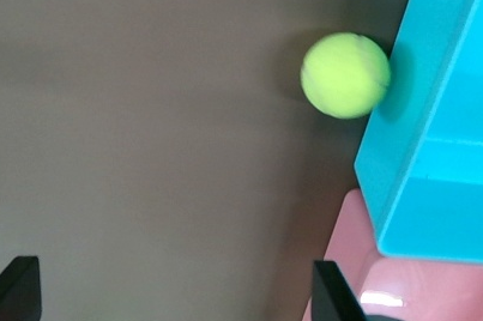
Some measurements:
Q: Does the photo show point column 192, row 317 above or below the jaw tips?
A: Below
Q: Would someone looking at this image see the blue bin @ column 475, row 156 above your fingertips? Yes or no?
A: Yes
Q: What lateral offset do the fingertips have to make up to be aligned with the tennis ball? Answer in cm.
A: Right 11.7 cm
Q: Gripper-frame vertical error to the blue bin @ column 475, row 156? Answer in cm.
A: Down 2.6 cm
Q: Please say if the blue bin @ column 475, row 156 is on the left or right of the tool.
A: Right
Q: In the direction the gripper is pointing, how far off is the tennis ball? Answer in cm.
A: 20.4 cm
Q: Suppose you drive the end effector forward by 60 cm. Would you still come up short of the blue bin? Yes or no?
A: No
